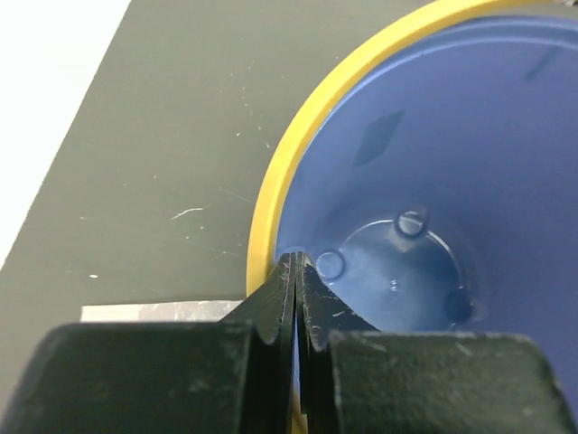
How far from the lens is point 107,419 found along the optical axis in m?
0.029

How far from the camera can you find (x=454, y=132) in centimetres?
22.5

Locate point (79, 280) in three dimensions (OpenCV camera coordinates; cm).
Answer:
(-26.1, 7.7, 42.5)

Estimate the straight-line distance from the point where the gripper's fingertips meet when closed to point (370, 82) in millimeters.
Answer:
96

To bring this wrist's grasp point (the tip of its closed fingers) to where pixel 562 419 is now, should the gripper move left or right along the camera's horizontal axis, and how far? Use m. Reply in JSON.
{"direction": "right", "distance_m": 0.021}

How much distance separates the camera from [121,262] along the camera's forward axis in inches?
16.88

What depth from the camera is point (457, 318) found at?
284mm

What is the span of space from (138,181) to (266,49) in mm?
251

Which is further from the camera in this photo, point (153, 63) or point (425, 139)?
point (153, 63)

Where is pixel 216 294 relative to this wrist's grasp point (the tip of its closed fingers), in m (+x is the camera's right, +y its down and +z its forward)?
(-0.092, 0.071, 0.267)

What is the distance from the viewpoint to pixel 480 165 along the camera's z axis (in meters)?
0.239

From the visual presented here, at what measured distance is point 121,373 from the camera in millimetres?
32

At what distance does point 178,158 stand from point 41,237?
0.196 meters

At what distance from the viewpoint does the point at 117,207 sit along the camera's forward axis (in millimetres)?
445

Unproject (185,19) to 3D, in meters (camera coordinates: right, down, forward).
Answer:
(-0.156, -0.286, 0.505)

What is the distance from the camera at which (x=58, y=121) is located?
1.557 ft

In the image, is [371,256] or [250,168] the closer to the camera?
[371,256]

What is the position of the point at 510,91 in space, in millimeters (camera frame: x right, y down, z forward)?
(121, -70, 195)

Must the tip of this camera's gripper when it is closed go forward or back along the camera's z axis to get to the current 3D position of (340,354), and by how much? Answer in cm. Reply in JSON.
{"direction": "back", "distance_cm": 11.5}

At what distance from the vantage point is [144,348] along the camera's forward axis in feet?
0.109

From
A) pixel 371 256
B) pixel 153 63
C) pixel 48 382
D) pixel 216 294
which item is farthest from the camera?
pixel 153 63

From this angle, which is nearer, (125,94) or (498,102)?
(498,102)

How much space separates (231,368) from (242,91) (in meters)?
0.482

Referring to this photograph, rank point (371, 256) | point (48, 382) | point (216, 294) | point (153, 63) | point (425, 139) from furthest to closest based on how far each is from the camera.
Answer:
point (153, 63) → point (216, 294) → point (371, 256) → point (425, 139) → point (48, 382)

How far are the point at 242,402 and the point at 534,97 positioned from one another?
22.7cm

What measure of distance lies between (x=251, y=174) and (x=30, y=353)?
33.6 cm

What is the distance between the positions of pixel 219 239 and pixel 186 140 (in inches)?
5.53
